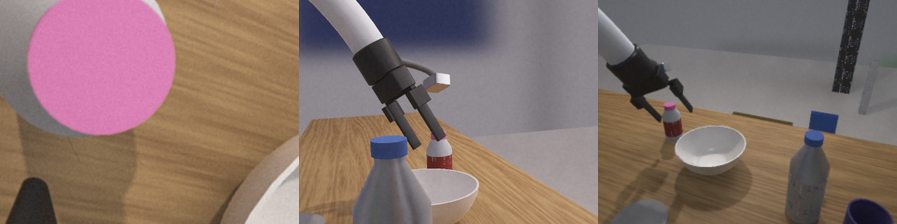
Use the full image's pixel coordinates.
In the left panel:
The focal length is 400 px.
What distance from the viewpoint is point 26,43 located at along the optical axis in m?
0.092

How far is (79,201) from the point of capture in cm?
20.1

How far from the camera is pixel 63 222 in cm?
20.1

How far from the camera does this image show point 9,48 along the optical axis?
0.097m

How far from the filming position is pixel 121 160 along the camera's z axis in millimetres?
203

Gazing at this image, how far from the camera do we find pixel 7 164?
187mm

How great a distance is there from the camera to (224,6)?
7.87 inches

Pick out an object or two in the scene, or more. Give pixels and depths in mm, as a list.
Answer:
- bottle [80, 49]: 79 mm
